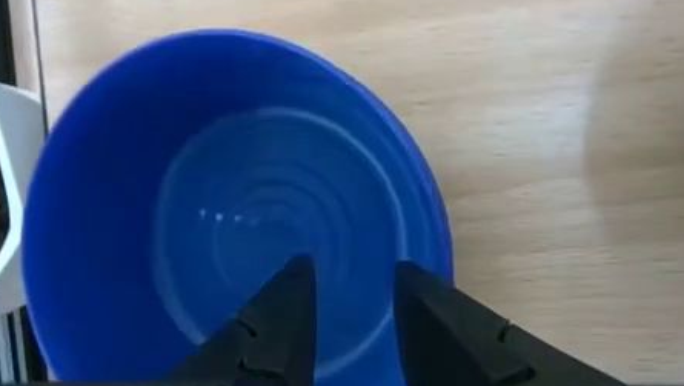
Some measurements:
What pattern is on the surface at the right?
Woodgrain
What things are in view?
A blue bowl, a light wood surface, two black gripper fingers and part of a white object are in view.
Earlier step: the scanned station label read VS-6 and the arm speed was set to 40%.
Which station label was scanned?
The scanned station label was VS-6.
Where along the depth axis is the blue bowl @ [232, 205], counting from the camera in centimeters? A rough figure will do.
17
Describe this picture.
Two black gripper fingers reach over a large blue bowl on a pale wooden surface, with part of a white object at the left edge.
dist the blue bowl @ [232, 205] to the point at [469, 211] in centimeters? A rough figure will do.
8
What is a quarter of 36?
It's nine.
